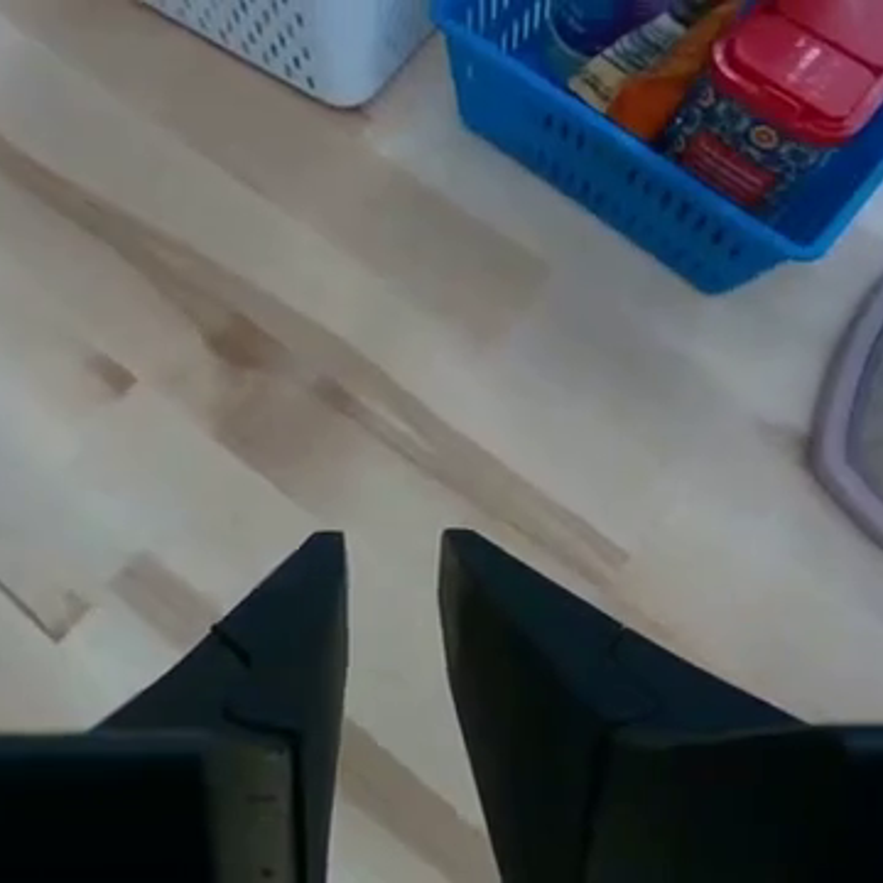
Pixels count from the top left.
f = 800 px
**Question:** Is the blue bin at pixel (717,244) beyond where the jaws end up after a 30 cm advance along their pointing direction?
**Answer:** No.

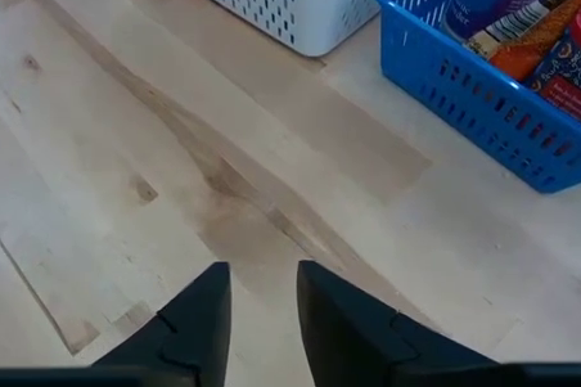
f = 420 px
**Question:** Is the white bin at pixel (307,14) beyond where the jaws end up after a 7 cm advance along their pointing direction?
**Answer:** Yes.

